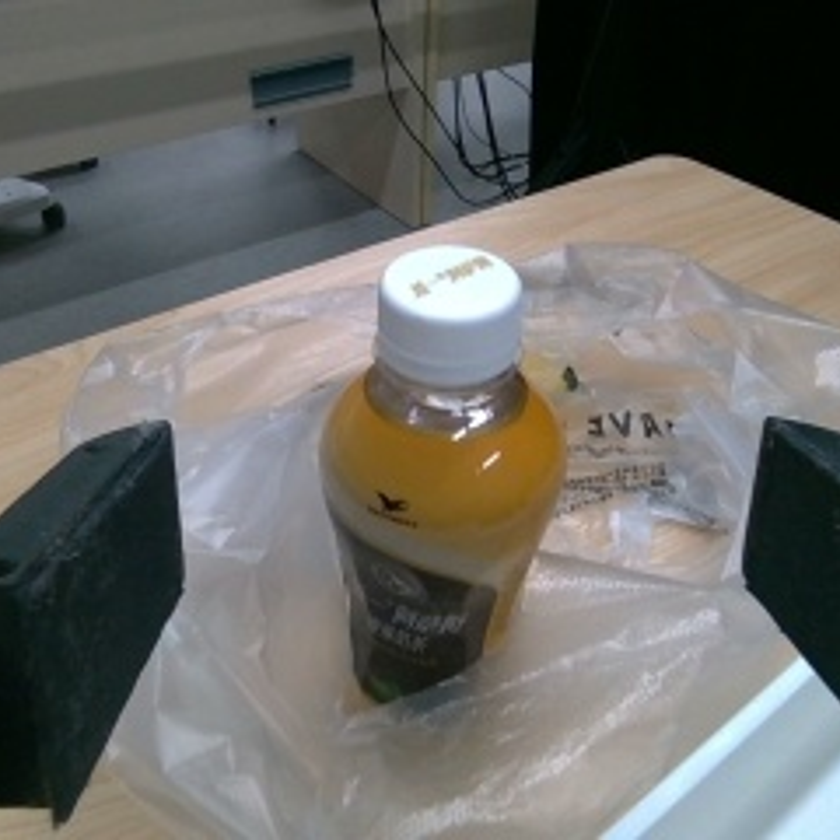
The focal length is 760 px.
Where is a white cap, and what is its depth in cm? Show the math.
Position in the image: (449, 288)
Edges: (379, 316), (519, 316)
Apparent span = 519 - 379 = 140 px
Actual span: about 2.8 cm
Distance = focal length * actual span / apparent span = 760 * 2.8 / 140 = 15.2 cm
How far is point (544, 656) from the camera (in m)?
0.175
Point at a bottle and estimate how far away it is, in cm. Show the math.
Position in the image: (442, 439)
Edges: (323, 488), (561, 447)
Apparent span = sqrt((561 - 323)^2 + (488 - 447)^2) = 242 px
Actual span: about 5.5 cm
Distance = focal length * actual span / apparent span = 760 * 5.5 / 242 = 17.3 cm
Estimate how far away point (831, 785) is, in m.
0.239
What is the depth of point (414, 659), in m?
0.206
